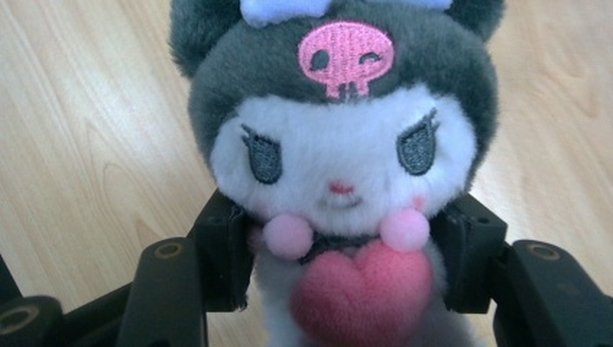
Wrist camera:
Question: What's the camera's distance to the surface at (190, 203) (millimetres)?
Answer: About 205 millimetres.

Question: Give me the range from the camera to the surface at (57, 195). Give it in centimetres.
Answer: About 21.0 centimetres.

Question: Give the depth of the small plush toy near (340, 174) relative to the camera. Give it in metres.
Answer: About 0.069 metres.

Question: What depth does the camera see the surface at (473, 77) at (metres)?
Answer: About 0.066 metres.

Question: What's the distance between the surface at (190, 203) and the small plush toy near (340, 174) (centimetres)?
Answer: About 16.0 centimetres.

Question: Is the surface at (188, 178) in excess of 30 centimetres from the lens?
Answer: No.

